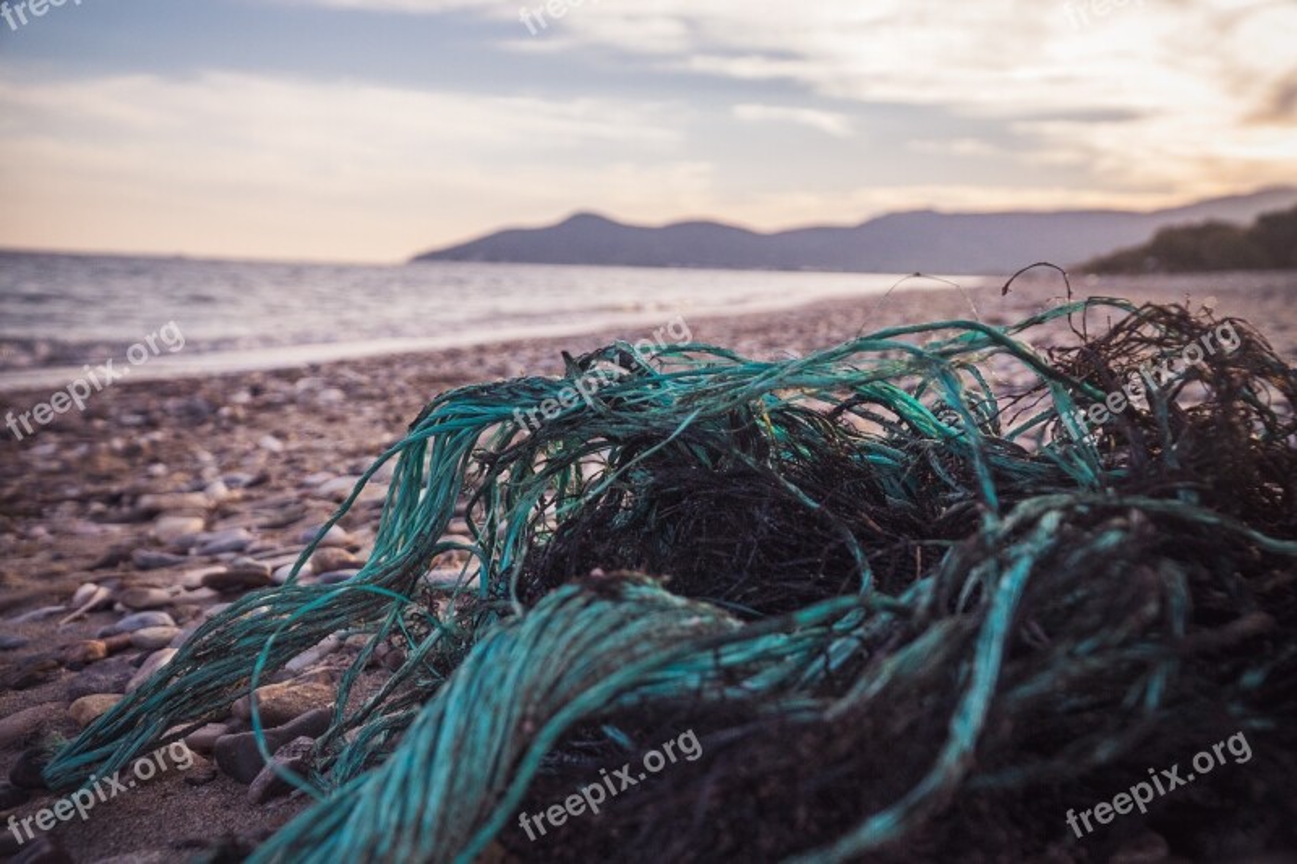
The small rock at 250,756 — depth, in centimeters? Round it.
48
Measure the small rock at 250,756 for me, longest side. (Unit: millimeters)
55
